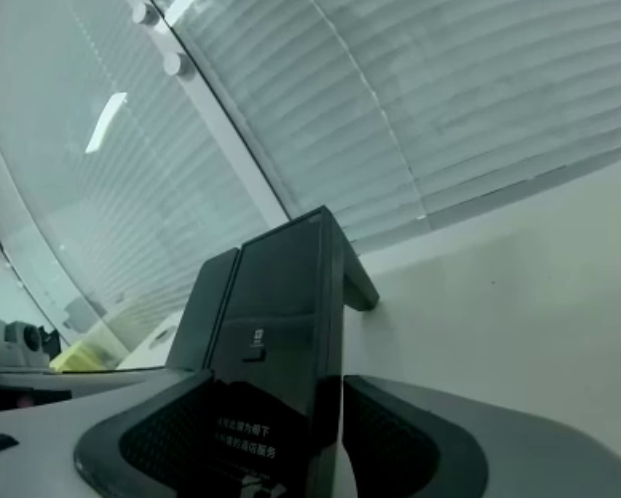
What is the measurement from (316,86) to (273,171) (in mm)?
117

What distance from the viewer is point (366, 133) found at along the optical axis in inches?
10.07

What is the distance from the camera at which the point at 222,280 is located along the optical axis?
0.146 meters

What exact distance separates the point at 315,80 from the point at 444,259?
0.744 feet

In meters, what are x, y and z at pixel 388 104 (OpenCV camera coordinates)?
(0.086, -0.152, 0.234)

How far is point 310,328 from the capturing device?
0.106 m

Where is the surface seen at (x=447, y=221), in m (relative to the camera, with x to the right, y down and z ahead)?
(0.161, -0.032, 0.269)

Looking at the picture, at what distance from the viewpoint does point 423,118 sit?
232 millimetres

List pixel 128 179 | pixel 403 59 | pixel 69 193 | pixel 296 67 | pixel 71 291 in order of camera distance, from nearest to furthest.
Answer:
pixel 403 59, pixel 296 67, pixel 128 179, pixel 69 193, pixel 71 291

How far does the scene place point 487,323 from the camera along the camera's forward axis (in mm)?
129

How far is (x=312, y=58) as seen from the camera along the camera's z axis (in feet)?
0.744

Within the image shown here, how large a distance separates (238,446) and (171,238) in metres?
0.446

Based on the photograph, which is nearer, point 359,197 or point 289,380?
point 289,380

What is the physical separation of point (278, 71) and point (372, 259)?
24.1cm

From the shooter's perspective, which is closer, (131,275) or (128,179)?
(128,179)

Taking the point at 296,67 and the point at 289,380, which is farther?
the point at 296,67

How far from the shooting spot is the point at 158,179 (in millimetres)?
369

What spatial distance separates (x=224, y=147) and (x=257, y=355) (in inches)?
10.74

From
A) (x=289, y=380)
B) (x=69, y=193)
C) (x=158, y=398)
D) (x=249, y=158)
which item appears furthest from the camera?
(x=69, y=193)

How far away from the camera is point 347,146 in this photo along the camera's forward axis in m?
0.268

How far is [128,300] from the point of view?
0.626m

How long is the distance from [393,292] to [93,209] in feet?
2.248

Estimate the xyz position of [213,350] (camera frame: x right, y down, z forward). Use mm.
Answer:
(-52, 56, 119)
